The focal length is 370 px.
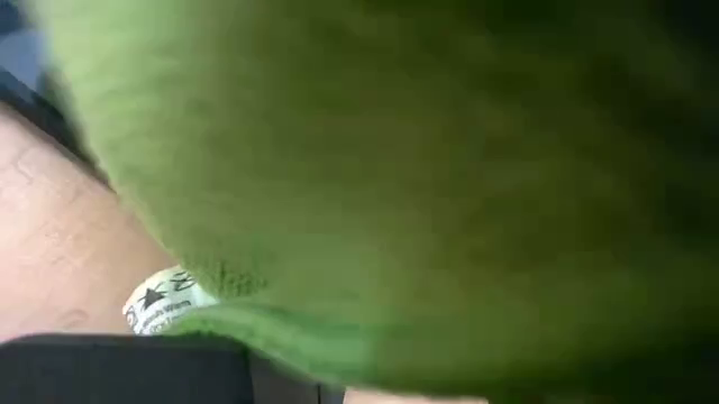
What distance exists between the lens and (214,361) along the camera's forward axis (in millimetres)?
35

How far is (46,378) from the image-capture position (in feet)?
0.12

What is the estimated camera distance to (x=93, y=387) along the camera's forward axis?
0.04m

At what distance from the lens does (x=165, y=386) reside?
3.6cm

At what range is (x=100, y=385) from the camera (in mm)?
36

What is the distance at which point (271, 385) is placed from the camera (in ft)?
0.13

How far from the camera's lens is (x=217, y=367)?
0.04 meters

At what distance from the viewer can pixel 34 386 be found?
0.04 metres
